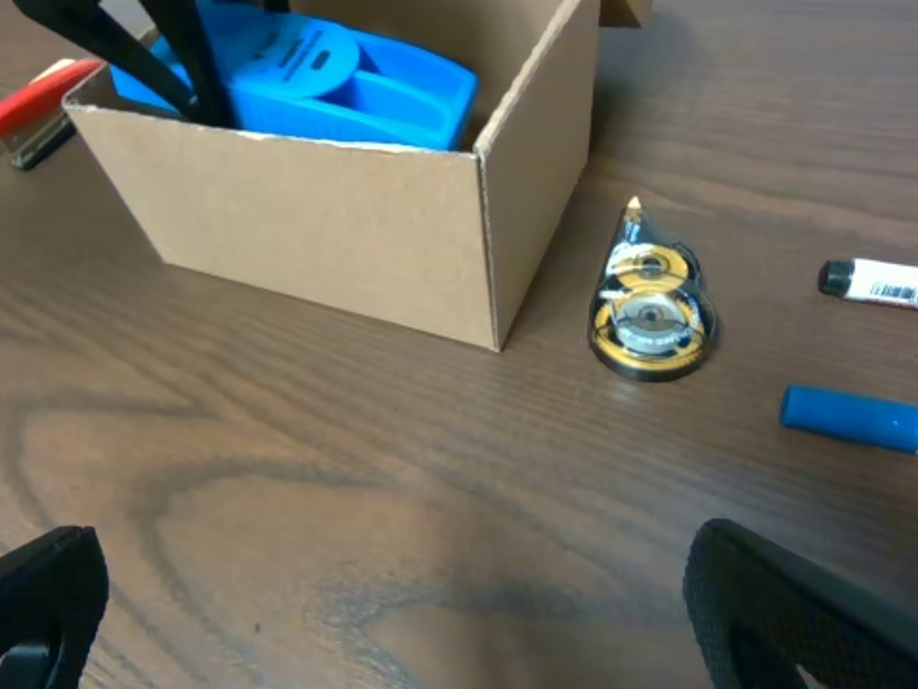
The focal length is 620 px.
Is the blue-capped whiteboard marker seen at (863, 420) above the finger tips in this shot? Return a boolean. True.
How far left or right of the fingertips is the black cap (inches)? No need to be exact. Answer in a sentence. The arm's lateral step to align the jaws with the black cap is 7 in to the right.
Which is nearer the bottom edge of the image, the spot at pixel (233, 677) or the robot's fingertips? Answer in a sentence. The spot at pixel (233, 677) is closer to the bottom edge than the robot's fingertips.
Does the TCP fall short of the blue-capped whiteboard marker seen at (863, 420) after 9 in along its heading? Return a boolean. False
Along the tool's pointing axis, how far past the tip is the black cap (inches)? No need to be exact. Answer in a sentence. The fingertips would come level with the black cap after a forward move of 6 in.
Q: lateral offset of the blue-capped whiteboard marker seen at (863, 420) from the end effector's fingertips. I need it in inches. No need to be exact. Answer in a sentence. Relative to the jaws, the side-to-side position of the blue-capped whiteboard marker seen at (863, 420) is 6 in to the right.
